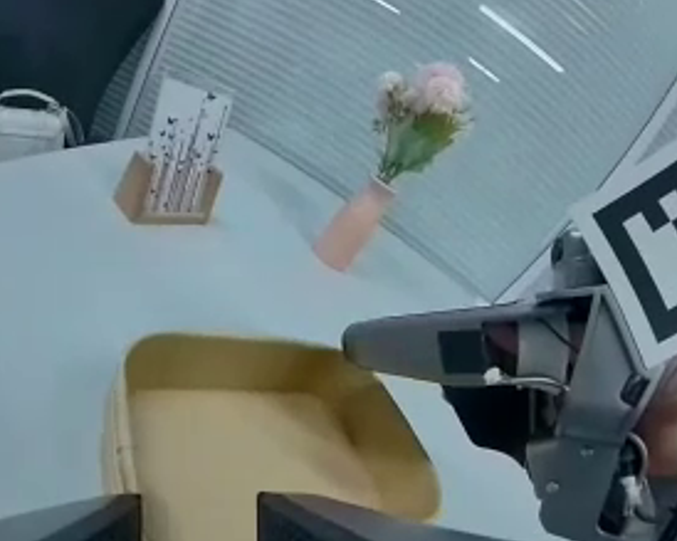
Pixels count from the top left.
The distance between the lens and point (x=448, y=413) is 411 mm.
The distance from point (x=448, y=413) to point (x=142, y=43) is 1042 mm.
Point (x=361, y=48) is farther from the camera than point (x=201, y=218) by 427 mm.
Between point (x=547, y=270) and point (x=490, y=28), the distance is 564 mm.
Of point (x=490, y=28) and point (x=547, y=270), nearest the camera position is point (x=490, y=28).
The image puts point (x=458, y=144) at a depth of 876 mm.
